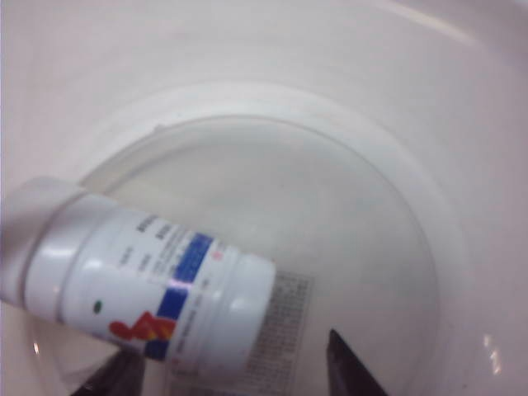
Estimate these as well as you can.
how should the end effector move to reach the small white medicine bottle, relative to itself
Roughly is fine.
Left by 0.02 m, up by 0.02 m and back by 0.00 m
